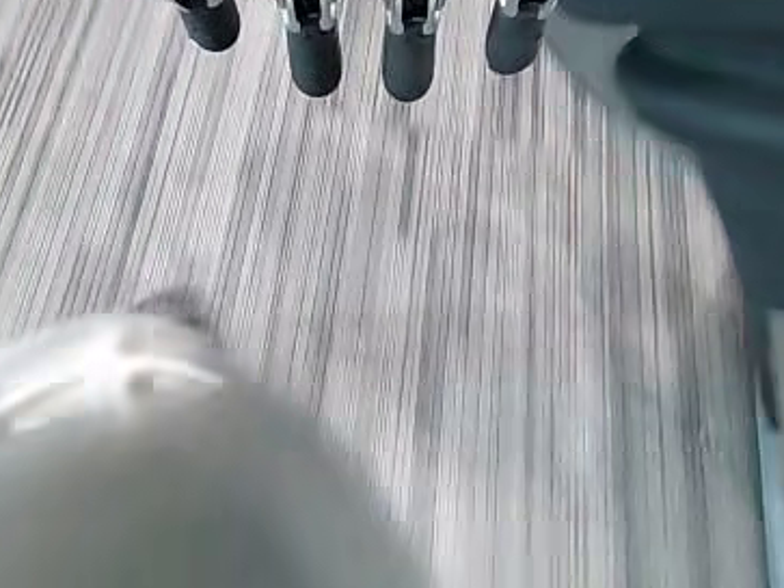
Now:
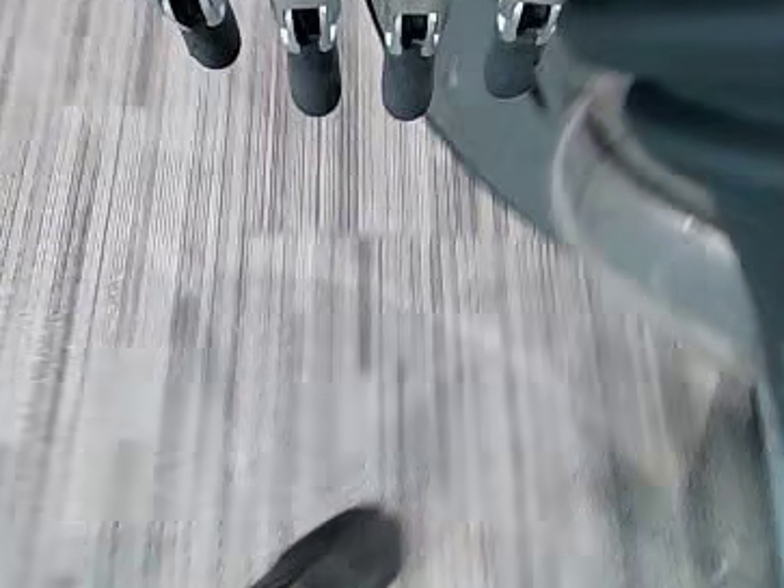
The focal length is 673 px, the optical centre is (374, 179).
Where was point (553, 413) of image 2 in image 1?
[567, 290]
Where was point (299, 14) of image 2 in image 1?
on the gripper
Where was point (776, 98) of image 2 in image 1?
on the gripper
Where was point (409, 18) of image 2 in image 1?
on the gripper
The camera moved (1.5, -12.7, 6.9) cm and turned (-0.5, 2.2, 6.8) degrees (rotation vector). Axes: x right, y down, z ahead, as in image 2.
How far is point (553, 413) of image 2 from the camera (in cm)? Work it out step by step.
In image 1: (567, 290)
Lens distortion: small
Corrected for the turn = (567, 290) rotated by (0.5, -2.2, -6.8) degrees = (550, 261)
Disparity in y = 261 − 413 = -152 px
Pixels from centre = 261 − 179 = 82 px
Depth = (focal length × move down − pixels from centre × move ahead) ÷ disparity = (673 × (-12.7) − 82 × 6.9) ÷ (-152) = (-8547.1 − 565.8) ÷ (-152) = -9112.9 ÷ (-152) = 60.0 cm
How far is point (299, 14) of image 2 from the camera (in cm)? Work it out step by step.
In image 1: it moves with the camera, so can't triangulate
Estimated depth ≈ 15.8 cm
